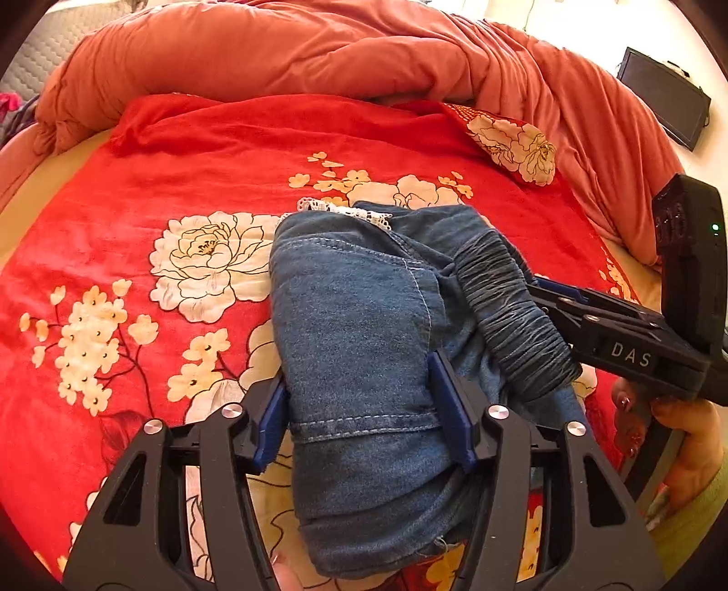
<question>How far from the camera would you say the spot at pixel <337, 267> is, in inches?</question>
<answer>around 5.3 in</answer>
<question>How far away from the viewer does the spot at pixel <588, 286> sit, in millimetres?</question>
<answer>around 258 mm</answer>
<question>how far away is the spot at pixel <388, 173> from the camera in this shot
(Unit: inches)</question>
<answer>around 11.7 in</answer>
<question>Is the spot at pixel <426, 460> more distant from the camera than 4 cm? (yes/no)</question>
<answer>yes</answer>
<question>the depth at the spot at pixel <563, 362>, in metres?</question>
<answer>around 0.103 m</answer>
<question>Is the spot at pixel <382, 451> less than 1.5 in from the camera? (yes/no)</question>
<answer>no</answer>
